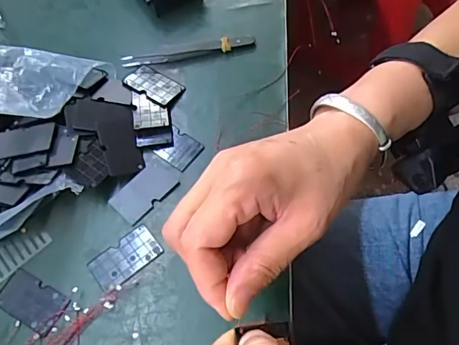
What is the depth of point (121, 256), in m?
0.319
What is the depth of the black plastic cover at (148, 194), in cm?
34.3
